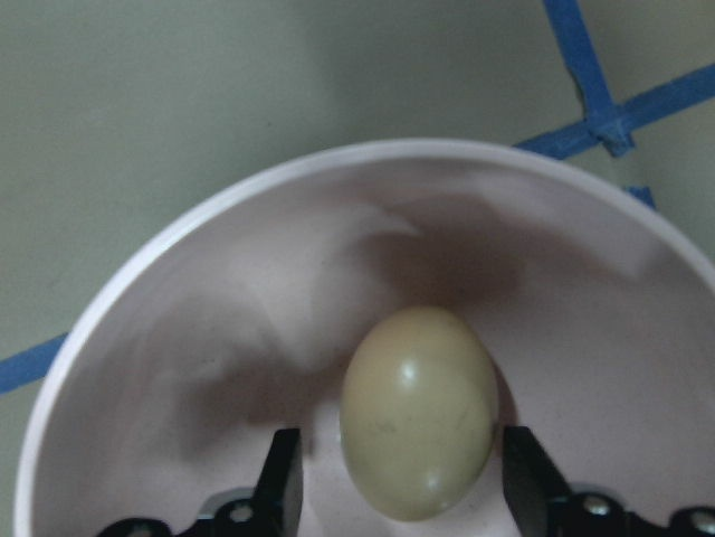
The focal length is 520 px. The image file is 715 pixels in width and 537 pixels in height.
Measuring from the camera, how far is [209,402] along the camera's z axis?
0.492ft

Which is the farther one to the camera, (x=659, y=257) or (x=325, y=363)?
(x=325, y=363)

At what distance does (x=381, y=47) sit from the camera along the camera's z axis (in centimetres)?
15.8

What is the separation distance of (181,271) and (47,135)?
8.0 centimetres

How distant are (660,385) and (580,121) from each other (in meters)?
0.082

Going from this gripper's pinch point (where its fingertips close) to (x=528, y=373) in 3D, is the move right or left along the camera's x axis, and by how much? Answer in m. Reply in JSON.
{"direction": "right", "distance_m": 0.040}

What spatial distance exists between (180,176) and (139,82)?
3.0cm

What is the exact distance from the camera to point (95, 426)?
4.33 inches

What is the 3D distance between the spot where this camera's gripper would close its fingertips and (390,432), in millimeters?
32

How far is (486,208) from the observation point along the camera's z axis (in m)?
0.122

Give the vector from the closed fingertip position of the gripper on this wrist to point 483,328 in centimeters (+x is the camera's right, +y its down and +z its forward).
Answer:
(2.6, -4.0, 0.0)

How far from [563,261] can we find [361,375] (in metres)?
0.061

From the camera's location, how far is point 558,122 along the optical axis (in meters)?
0.163

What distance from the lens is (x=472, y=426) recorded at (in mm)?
133

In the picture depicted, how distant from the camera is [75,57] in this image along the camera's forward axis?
0.154 m

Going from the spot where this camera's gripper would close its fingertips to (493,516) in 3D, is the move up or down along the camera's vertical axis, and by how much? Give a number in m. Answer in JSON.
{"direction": "down", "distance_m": 0.021}

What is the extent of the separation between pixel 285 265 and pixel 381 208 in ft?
0.110

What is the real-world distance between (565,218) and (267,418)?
0.344 feet

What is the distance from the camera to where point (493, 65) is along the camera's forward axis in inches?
6.31

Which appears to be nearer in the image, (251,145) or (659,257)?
(659,257)

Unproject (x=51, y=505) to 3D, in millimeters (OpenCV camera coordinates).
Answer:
(-59, 45, 98)

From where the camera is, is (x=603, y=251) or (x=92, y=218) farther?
(x=92, y=218)

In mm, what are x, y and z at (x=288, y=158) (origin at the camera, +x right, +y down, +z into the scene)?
(-22, -35, 160)

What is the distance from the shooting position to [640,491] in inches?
5.70

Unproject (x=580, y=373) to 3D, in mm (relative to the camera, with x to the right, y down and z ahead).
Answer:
(66, 31, 155)
